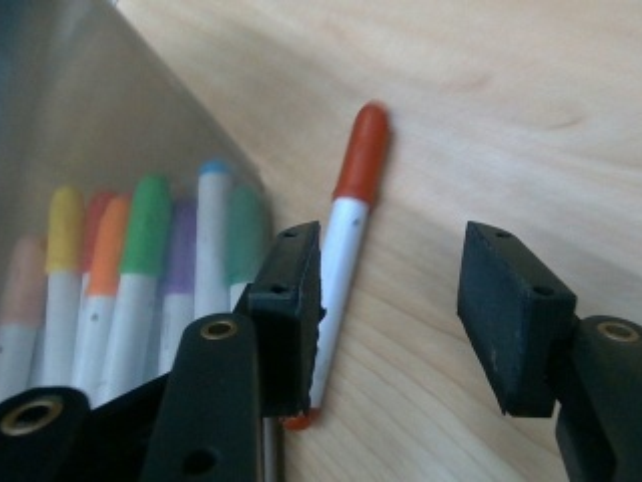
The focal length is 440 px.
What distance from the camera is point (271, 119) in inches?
8.98

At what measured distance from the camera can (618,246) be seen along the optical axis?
14.3 cm

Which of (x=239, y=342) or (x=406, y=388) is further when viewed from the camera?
(x=406, y=388)

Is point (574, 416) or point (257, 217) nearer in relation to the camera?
point (574, 416)

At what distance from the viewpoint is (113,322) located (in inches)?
7.30

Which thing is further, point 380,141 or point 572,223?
point 380,141

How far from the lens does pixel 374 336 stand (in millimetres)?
169

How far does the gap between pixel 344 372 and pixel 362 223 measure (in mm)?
59

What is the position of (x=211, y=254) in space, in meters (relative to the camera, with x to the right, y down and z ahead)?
(-0.046, 0.006, 0.189)

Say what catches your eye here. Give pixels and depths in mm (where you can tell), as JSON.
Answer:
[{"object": "red cap", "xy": [362, 155], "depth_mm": 180}, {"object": "container wall", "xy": [75, 111]}]

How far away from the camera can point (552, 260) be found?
0.493 ft

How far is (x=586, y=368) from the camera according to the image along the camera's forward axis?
63mm

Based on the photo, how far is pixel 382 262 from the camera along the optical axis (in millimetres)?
177

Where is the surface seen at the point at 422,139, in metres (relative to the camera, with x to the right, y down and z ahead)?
(0.044, -0.044, 0.187)

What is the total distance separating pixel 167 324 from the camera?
187 mm

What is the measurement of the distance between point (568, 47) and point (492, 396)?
5.61 inches

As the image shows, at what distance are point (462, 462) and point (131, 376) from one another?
13.2cm

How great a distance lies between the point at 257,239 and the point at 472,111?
10.7 centimetres
